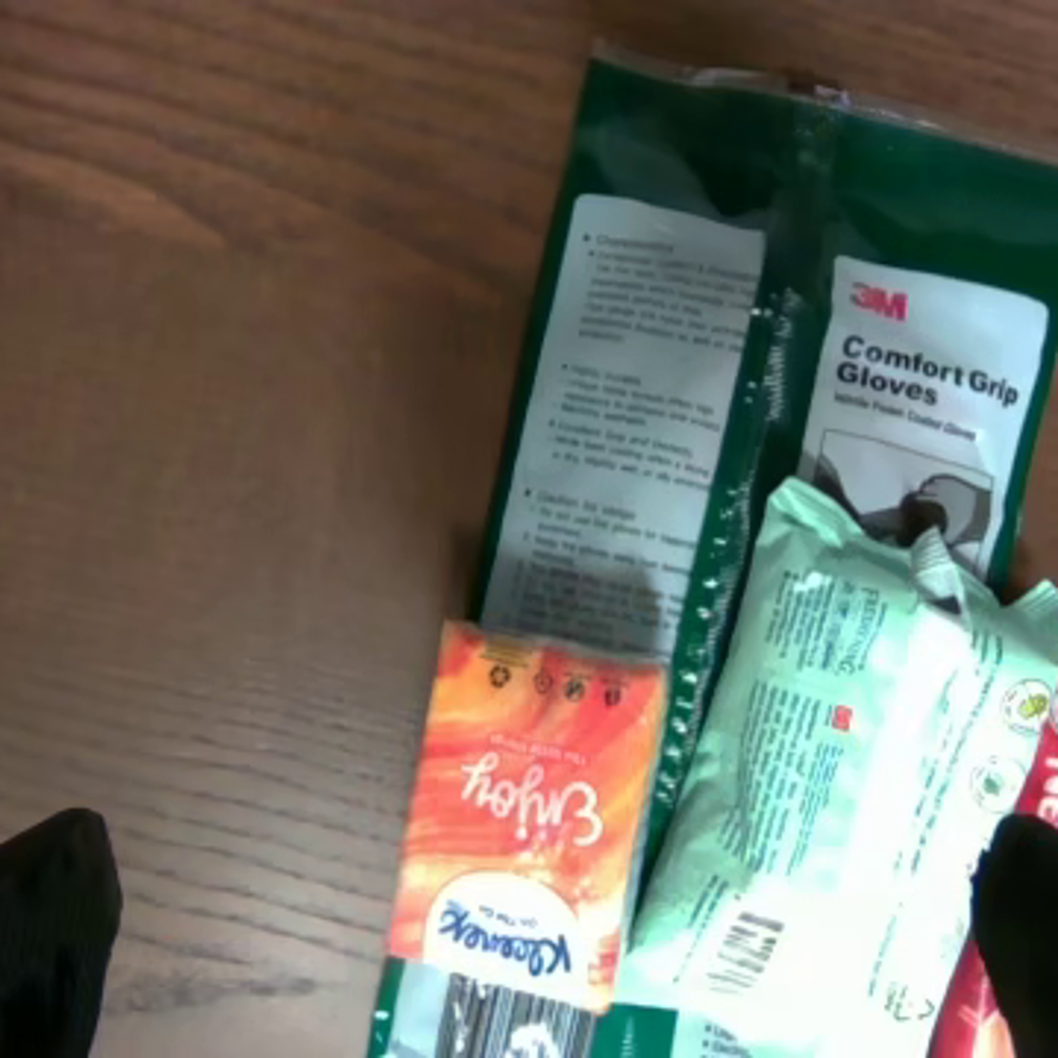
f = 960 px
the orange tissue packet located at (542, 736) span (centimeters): 7.4
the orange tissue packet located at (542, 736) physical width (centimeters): 5.0
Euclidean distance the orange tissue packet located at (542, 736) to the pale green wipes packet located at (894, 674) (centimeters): 8.1
